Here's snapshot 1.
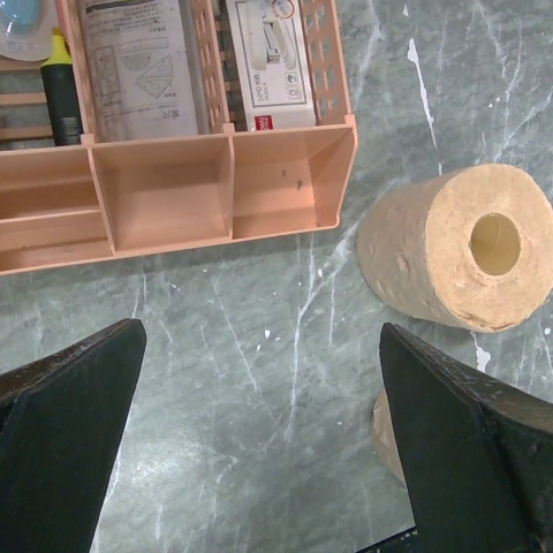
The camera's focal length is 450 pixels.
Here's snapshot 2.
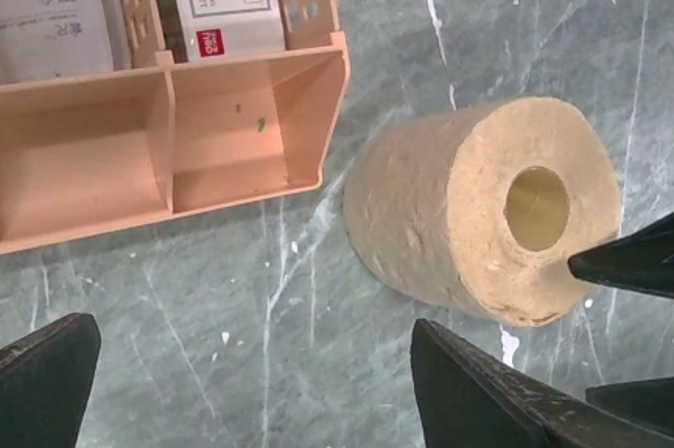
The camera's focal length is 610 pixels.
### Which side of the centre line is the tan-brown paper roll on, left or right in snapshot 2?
Right

